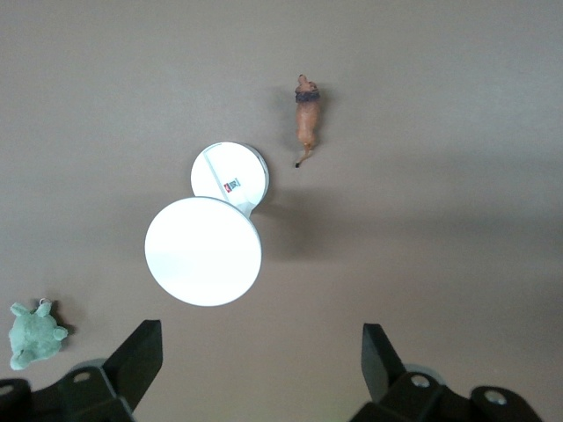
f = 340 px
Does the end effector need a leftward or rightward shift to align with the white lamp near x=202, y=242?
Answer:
Left.
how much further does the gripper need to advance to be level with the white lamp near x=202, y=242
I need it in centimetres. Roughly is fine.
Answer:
17cm.
